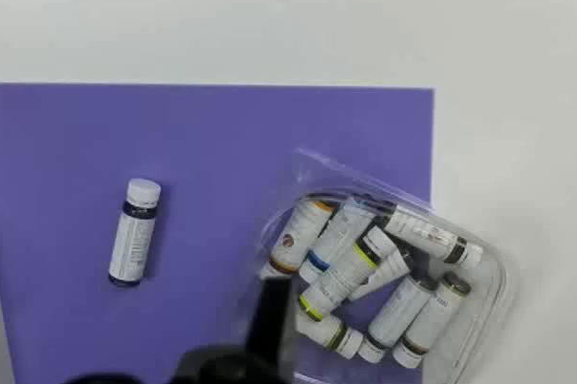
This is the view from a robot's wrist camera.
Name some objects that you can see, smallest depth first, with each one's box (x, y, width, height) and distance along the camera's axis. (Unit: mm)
white cylindrical object: [383, 205, 100, 66], 485 mm
white cylindrical object: [298, 198, 77, 85], 486 mm
white cylindrical object: [298, 226, 99, 95], 486 mm
white cylindrical object: [261, 199, 73, 79], 488 mm
small white labeled vial: [108, 179, 53, 108], 489 mm
white cylindrical object: [348, 246, 65, 55], 494 mm
white cylindrical object: [358, 277, 79, 86], 508 mm
white cylindrical object: [295, 310, 69, 49], 509 mm
white cylindrical object: [393, 273, 78, 95], 511 mm

